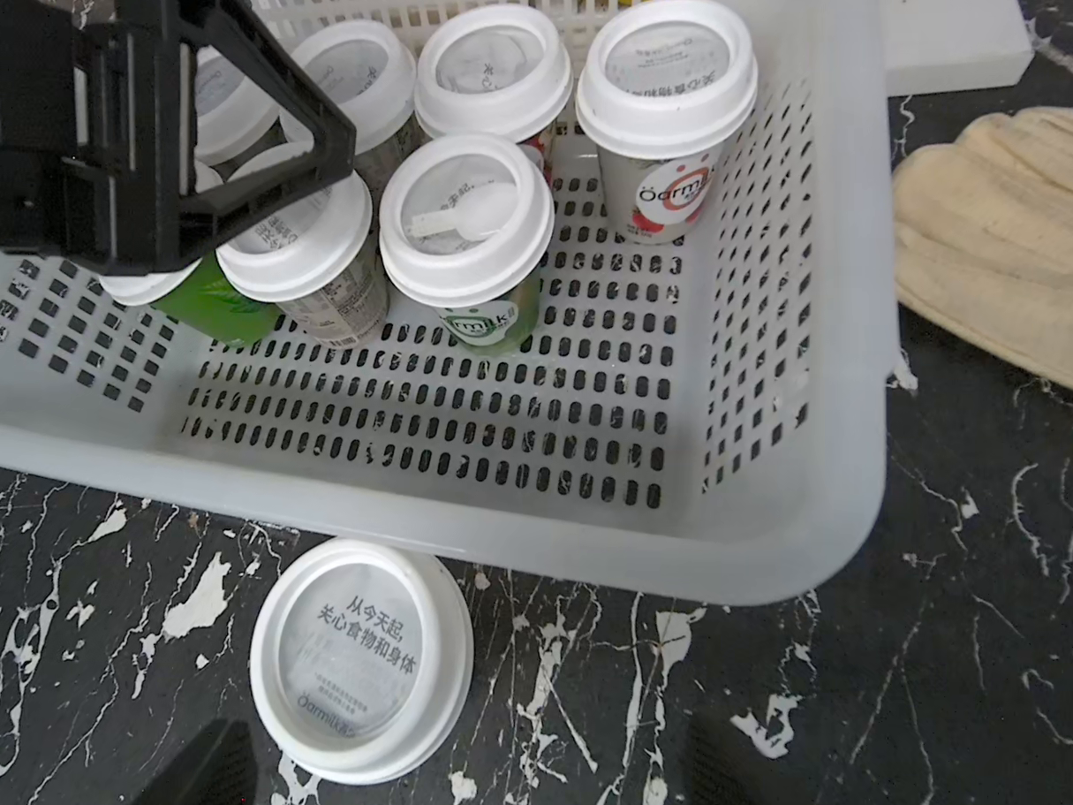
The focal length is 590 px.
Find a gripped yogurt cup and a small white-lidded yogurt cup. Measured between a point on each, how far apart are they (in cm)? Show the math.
Gripped yogurt cup: pixel (491, 64), depth ≈ 27.0 cm
Small white-lidded yogurt cup: pixel (362, 631), depth ≈ 19.6 cm
Difference across the image ≈ 21.9 cm
Depth difference = 27.0 - 19.6 = 7.4 cm
Straight-line distance = √(difference across the image² + depth difference²) = √(21.9² + 7.4²) = 23.1 cm
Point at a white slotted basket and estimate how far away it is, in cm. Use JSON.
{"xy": [662, 454], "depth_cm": 25.9}
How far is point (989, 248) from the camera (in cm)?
25.8
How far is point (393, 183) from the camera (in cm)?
25.5
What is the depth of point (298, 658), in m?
0.192
